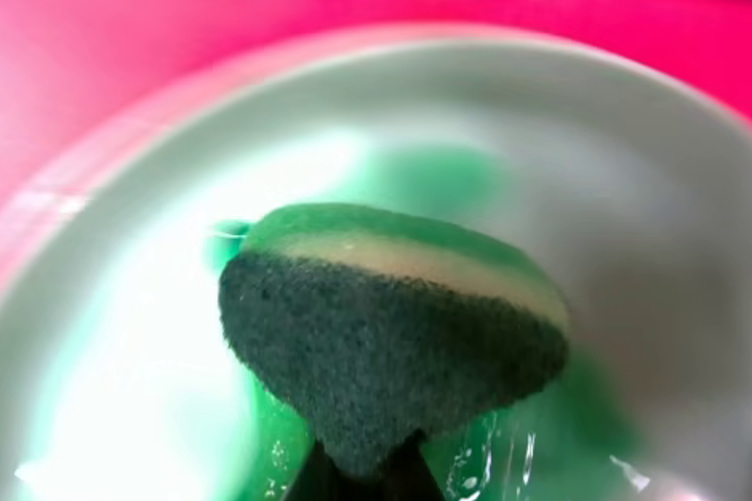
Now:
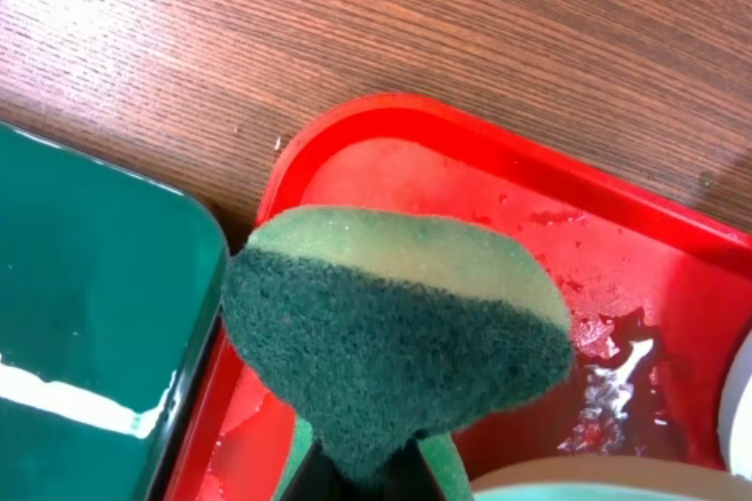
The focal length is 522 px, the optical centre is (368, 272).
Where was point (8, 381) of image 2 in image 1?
out of view
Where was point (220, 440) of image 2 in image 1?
out of view
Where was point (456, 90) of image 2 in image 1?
out of view
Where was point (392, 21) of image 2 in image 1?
out of view
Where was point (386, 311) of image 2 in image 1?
moved
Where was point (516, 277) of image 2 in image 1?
moved
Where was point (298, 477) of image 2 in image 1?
on the gripper
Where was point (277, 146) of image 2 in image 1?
out of view
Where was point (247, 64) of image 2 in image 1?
out of view
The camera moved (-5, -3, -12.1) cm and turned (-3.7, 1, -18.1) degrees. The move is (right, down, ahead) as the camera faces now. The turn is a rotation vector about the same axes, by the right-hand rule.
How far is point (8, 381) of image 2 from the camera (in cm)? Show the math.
Match in image 1: out of view, so can't triangulate
Depth by eye ≈ 20.9 cm
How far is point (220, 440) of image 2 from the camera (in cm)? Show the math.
Match in image 1: out of view, so can't triangulate
Depth by eye ≈ 22.6 cm
